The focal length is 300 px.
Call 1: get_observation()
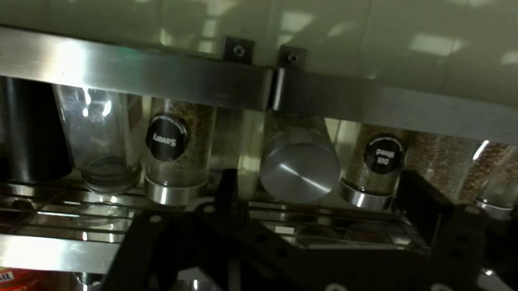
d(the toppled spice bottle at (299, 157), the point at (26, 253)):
18.3 centimeters
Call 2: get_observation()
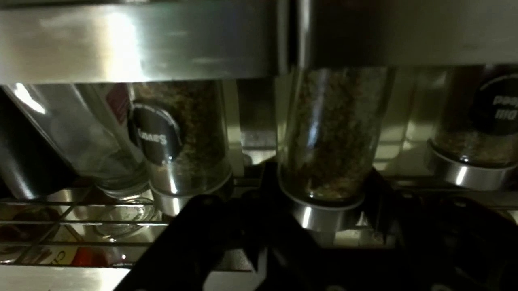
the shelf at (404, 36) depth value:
9.0 centimeters
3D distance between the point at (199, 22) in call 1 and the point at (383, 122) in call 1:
16.0 centimeters
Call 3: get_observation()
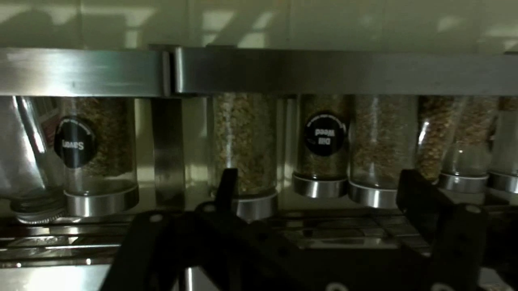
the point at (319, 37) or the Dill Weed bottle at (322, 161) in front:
the Dill Weed bottle at (322, 161)
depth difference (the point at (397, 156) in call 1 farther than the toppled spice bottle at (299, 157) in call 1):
6.9 centimeters
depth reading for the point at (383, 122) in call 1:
18.0 centimeters
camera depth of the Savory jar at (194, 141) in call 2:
13.0 centimeters
